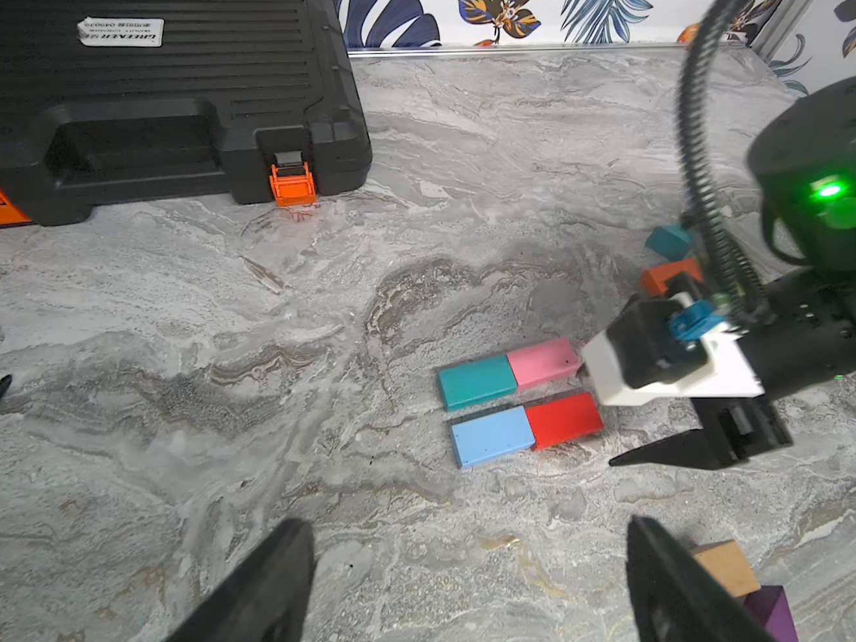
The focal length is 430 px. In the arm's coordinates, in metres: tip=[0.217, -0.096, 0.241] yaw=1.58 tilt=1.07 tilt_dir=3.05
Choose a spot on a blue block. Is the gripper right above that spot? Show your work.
Blue block: at (491, 436)
Spot straight below the gripper: (409, 587)
Error right in the image ≈ 0.054 m
Error up in the image ≈ 0.092 m
Image right, in the arm's axes = (cos(yaw), sin(yaw)) = (cos(1.58), sin(1.58)) = (-0.009, 1.000)
Image up, in the arm's axes = (-sin(yaw), cos(yaw)) = (-1.000, -0.009)
Move = error right × image right + error up × image up = 0.054 × (-0.009, 1.000) + 0.092 × (-1.000, -0.009) = (-0.092, 0.053) m
Goal = tip + move = (0.217, -0.096) + (-0.092, 0.053) = (0.125, -0.043) m
Length of the move = √((-0.092)² + 0.053²) = 0.106 m
Lined up (within 0.02 m)? 0.106 ≥ 0.02, so no
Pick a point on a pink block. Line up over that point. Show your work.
Pink block: at (543, 362)
Spot straight below the gripper: (409, 587)
Error right in the image ≈ 0.100 m
Error up in the image ≈ 0.151 m
Image right, in the arm's axes = (cos(yaw), sin(yaw)) = (cos(1.58), sin(1.58)) = (-0.009, 1.000)
Image up, in the arm's axes = (-sin(yaw), cos(yaw)) = (-1.000, -0.009)
Move = error right × image right + error up × image up = 0.100 × (-0.009, 1.000) + 0.151 × (-1.000, -0.009) = (-0.152, 0.099) m
Goal = tip + move = (0.217, -0.096) + (-0.152, 0.099) = (0.065, 0.003) m
Length of the move = √((-0.152)² + 0.099²) = 0.181 m
Lined up already (within 0.02 m)? 0.181 ≥ 0.02, so no
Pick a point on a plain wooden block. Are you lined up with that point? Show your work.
Plain wooden block: at (729, 559)
Spot straight below the gripper: (409, 587)
Error right in the image ≈ 0.212 m
Error up in the image ≈ 0.014 m
Image right, in the arm's axes = (cos(yaw), sin(yaw)) = (cos(1.58), sin(1.58)) = (-0.009, 1.000)
Image up, in the arm's axes = (-sin(yaw), cos(yaw)) = (-1.000, -0.009)
Move = error right × image right + error up × image up = 0.212 × (-0.009, 1.000) + 0.014 × (-1.000, -0.009) = (-0.016, 0.212) m
Goal = tip + move = (0.217, -0.096) + (-0.016, 0.212) = (0.201, 0.116) m
Length of the move = √((-0.016)² + 0.212²) = 0.213 m
Lined up (within 0.02 m)? 0.213 ≥ 0.02, so no
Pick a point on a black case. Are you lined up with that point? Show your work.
Black case: at (89, 125)
Spot straight below the gripper: (409, 587)
Error right in the image ≈ -0.283 m
Error up in the image ≈ 0.292 m
Image right, in the arm's axes = (cos(yaw), sin(yaw)) = (cos(1.58), sin(1.58)) = (-0.009, 1.000)
Image up, in the arm's axes = (-sin(yaw), cos(yaw)) = (-1.000, -0.009)
Move = error right × image right + error up × image up = -0.283 × (-0.009, 1.000) + 0.292 × (-1.000, -0.009) = (-0.289, -0.286) m
Goal = tip + move = (0.217, -0.096) + (-0.289, -0.286) = (-0.072, -0.382) m
Length of the move = √((-0.289)² + (-0.286)²) = 0.407 m
Lined up (within 0.02 m)? 0.407 ≥ 0.02, so no
